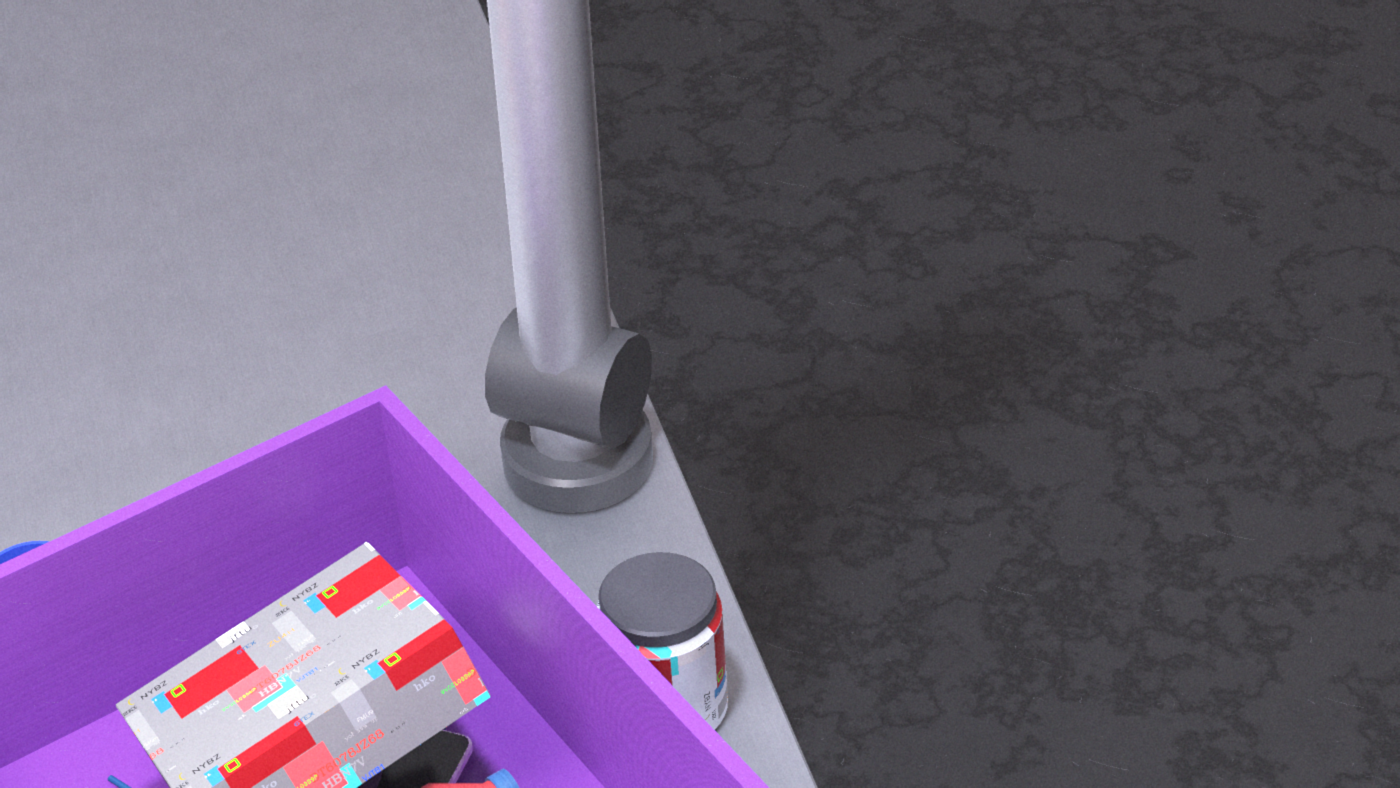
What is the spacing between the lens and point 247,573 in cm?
194.6

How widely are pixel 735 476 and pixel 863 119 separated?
30.34 inches

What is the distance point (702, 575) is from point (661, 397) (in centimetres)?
159.1

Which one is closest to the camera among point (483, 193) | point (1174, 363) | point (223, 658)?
point (223, 658)

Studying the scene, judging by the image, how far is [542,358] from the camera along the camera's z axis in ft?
6.598

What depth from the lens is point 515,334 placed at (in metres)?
2.035

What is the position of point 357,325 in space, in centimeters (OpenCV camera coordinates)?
(-28.9, -5.8, 226.6)

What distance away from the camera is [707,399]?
3433 mm

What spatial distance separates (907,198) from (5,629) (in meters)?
2.085

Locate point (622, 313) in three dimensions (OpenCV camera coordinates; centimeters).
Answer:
(-10.3, -10.7, 357.1)

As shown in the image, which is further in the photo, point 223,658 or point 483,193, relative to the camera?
point 483,193

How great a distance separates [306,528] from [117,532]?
0.511 ft

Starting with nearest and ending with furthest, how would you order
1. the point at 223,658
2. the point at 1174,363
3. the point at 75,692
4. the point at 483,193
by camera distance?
the point at 223,658
the point at 75,692
the point at 483,193
the point at 1174,363

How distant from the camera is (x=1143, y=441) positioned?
3.333 m

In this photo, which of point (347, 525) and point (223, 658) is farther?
point (347, 525)

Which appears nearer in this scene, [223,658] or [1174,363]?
[223,658]

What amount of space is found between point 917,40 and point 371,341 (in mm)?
1935

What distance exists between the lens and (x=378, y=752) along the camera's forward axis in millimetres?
1714

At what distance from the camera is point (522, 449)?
208.6cm

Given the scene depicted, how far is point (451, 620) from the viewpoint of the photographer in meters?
1.995

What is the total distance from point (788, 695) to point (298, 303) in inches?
38.12

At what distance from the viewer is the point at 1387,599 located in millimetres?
3111

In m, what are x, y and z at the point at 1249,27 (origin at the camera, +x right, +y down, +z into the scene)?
(0.820, -0.547, 4.006)
